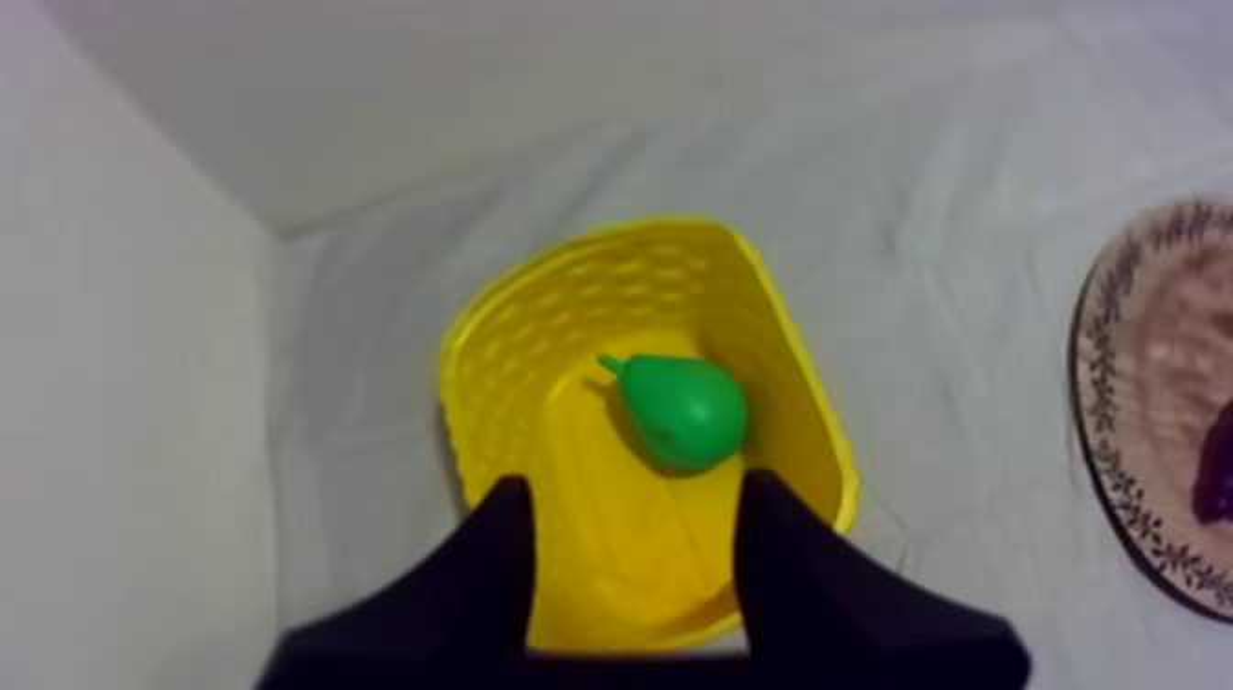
Tell me how wide the green pear is. Use centimetres.

8 cm

How far does the yellow basket at (x=799, y=413) sit from the green pear at (x=683, y=408), in centimetres?

8 cm

